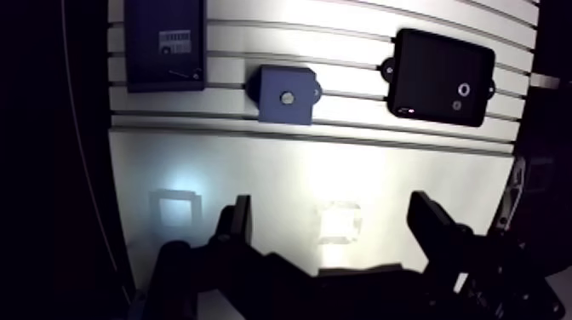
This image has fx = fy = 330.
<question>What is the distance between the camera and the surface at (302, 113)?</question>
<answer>about 0.449 meters</answer>
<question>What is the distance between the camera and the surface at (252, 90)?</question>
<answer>about 0.491 meters</answer>
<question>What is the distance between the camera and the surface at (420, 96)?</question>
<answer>about 0.510 meters</answer>
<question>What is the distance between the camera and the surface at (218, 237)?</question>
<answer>about 0.124 meters</answer>
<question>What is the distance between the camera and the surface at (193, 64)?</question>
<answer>about 0.474 meters</answer>
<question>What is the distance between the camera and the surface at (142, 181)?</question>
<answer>about 0.545 meters</answer>
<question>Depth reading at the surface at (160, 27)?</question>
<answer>about 0.450 meters</answer>
